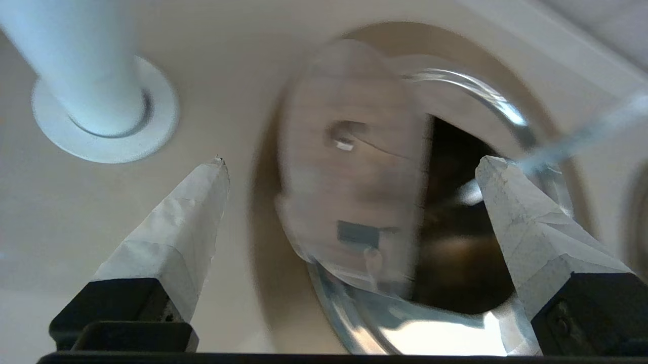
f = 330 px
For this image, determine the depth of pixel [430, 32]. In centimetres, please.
Estimated at 26.9 centimetres.
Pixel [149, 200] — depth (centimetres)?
Estimated at 16.1 centimetres.
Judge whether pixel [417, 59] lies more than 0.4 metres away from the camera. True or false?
False.
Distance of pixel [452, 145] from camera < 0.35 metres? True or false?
True.
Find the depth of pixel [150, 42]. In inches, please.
Close to 7.1 inches.
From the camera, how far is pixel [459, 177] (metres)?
Depth: 0.241 metres.
